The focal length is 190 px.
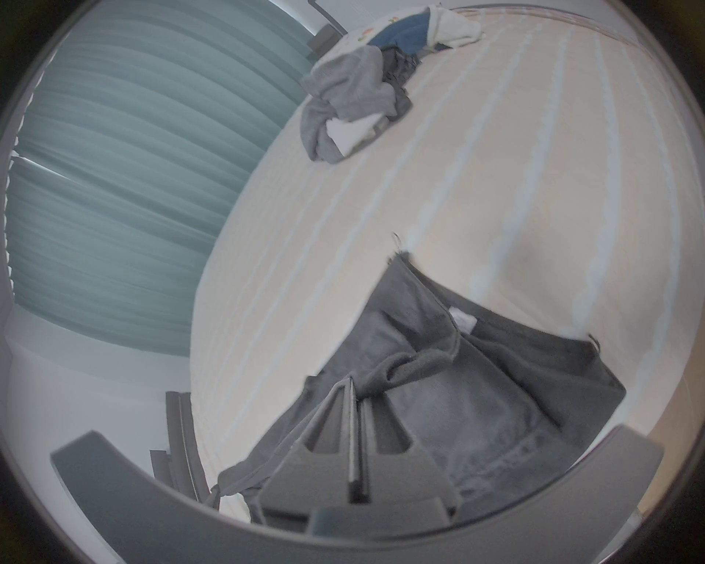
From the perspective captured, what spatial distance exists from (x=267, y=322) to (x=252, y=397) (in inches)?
5.87

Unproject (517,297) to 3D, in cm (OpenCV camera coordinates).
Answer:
(12.0, 1.1, 11.1)

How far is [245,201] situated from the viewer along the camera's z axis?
2.525 feet

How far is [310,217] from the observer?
0.315 m

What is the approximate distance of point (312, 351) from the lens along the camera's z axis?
8.95 inches

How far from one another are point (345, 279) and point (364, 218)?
0.080 m

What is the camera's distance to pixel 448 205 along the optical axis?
0.534 ft

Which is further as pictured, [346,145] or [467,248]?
[346,145]

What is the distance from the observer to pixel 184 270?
4.312 feet

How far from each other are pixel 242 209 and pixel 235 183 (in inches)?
26.41

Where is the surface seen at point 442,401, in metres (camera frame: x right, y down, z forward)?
(0.063, 0.082, 0.112)

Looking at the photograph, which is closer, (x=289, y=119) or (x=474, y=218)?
(x=474, y=218)

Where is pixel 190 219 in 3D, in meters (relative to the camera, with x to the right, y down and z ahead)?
(-1.222, -0.482, 1.128)

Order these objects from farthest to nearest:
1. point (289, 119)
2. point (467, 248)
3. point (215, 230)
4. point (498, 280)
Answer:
point (215, 230)
point (289, 119)
point (467, 248)
point (498, 280)

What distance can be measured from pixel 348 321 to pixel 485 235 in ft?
0.510

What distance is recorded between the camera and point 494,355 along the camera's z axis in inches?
4.05

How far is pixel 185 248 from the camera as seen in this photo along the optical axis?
4.015 feet

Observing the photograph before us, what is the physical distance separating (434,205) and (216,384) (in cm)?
67.1

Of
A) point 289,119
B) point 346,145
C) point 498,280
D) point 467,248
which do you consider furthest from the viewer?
point 289,119

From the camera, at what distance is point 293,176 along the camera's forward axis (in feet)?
1.422

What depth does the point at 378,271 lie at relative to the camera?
0.196m

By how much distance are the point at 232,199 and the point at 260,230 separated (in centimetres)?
111.3

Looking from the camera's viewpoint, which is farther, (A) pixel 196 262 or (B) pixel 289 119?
(A) pixel 196 262
